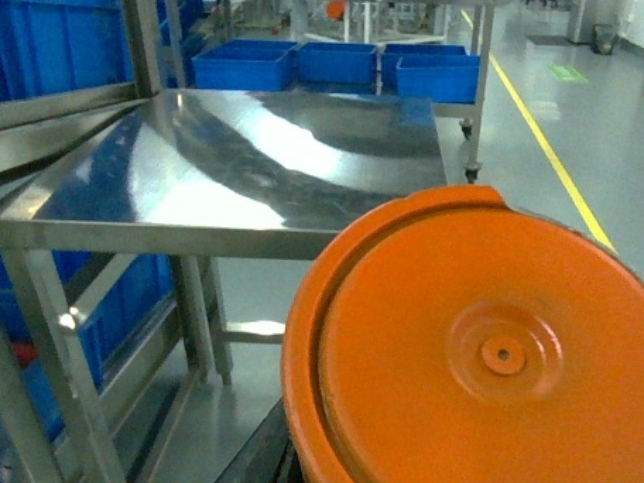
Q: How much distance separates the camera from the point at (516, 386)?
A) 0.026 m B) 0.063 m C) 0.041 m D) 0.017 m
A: B
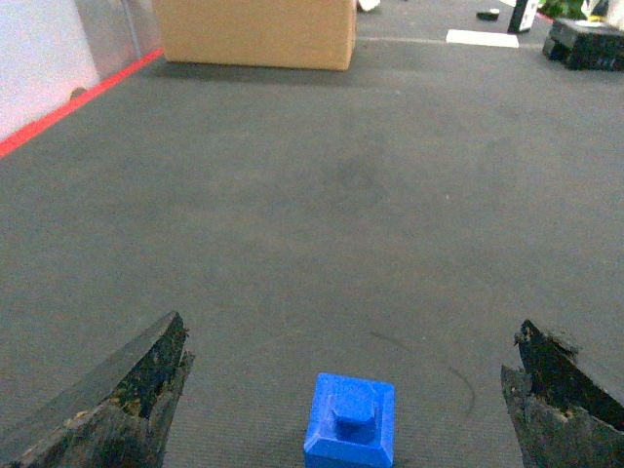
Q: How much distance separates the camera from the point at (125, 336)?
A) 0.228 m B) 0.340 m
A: B
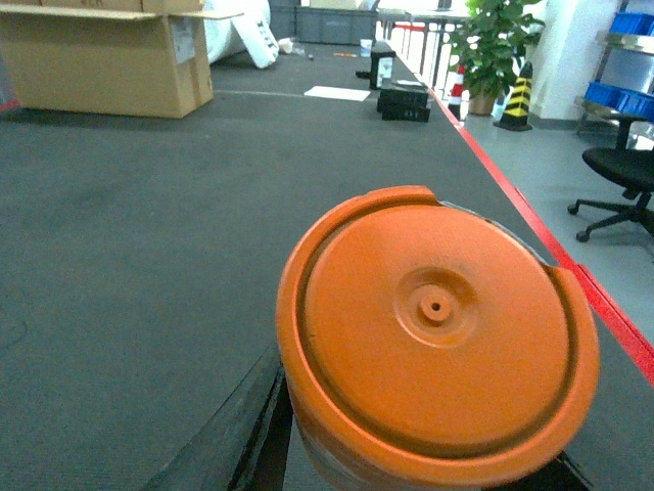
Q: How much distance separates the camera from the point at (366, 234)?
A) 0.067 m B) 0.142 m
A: A
